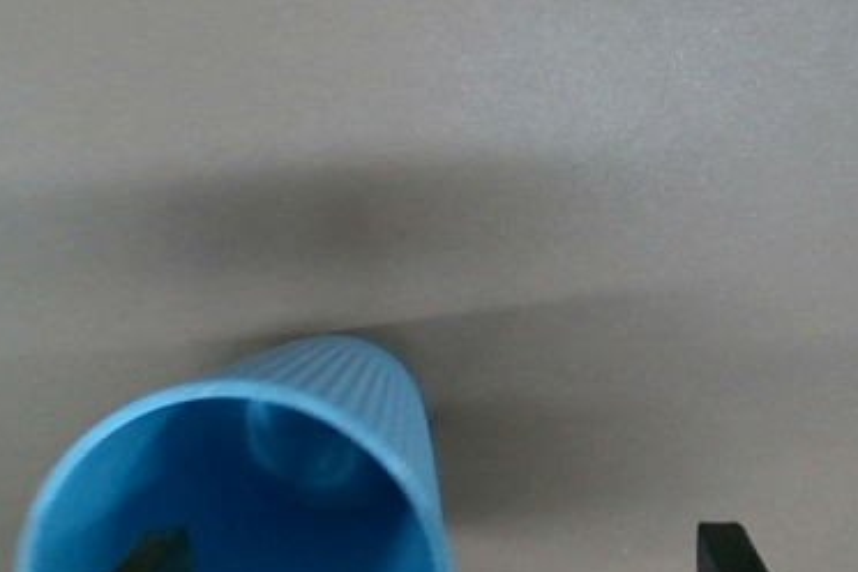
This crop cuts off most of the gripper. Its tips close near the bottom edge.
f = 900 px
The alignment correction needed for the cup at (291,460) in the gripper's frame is 5.3 centimeters left and 2.6 centimeters down.
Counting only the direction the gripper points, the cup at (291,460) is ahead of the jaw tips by 10.7 centimeters.
